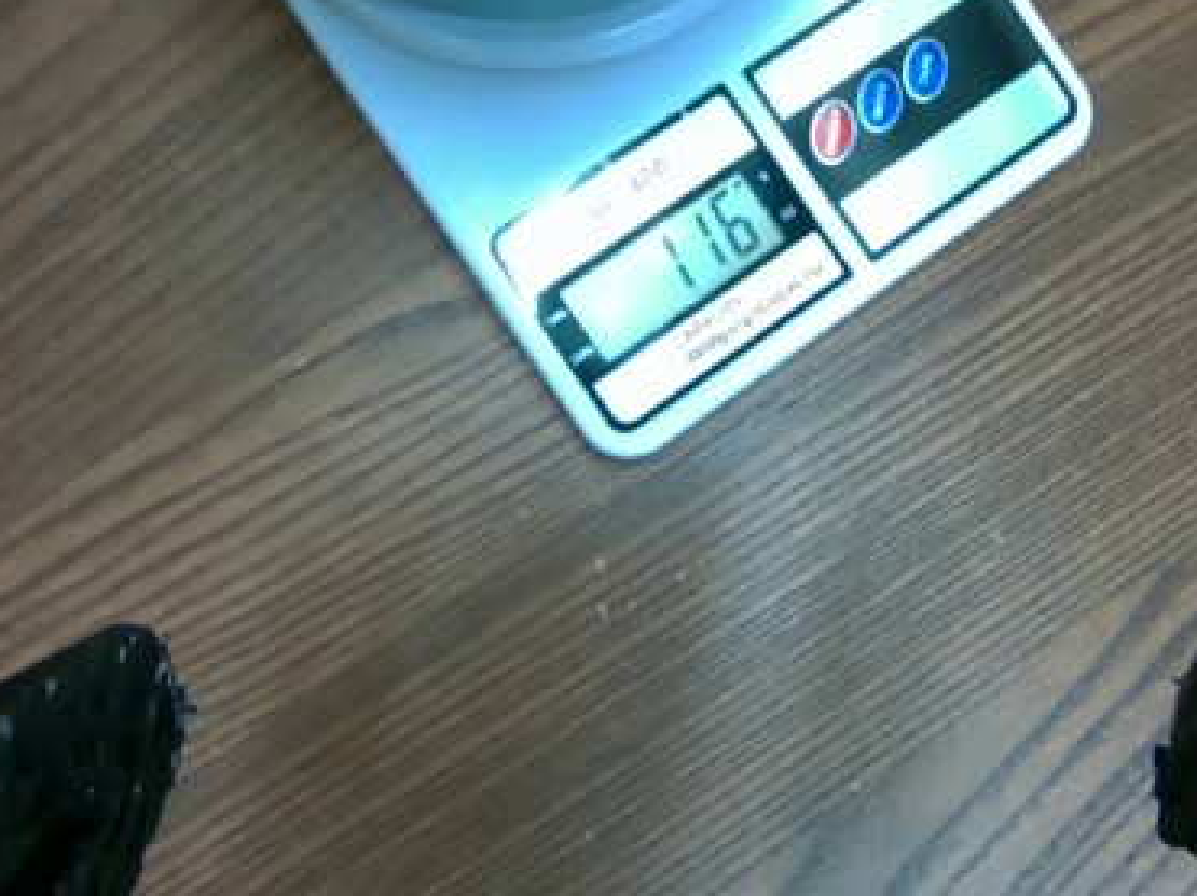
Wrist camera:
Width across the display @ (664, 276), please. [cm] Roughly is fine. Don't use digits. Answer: Two centimetres.
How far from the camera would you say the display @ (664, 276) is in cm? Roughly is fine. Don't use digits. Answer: Twenty-five centimetres.
